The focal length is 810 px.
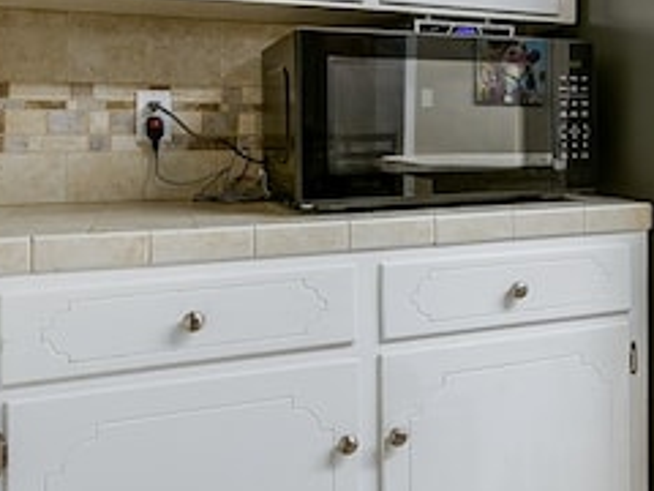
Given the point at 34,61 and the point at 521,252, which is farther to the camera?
the point at 34,61

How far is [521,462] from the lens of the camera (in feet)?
5.20

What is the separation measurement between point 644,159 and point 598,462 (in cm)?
63

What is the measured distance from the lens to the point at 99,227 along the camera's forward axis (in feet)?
4.73

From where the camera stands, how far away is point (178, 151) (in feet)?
6.53

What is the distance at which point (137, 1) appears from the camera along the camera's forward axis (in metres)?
1.76

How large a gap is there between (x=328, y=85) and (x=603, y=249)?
0.63 m

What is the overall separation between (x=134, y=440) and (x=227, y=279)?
0.28m

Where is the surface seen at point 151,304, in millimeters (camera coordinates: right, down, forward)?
(-257, 82, 1391)

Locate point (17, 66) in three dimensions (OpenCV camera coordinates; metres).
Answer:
(-0.64, -0.40, 1.92)

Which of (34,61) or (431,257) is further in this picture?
(34,61)

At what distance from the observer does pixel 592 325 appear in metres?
1.59

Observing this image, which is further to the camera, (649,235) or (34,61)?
(34,61)

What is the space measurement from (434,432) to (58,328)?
0.65 meters

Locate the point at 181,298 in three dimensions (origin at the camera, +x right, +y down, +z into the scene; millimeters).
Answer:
(-215, 76, 1398)

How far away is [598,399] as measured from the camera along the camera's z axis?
1611 millimetres

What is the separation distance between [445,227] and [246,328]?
0.38 meters

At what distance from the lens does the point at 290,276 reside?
1.43 metres

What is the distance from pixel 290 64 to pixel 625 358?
2.94 ft

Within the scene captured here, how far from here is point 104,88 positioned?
6.42 ft

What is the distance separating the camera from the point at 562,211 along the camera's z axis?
5.05ft
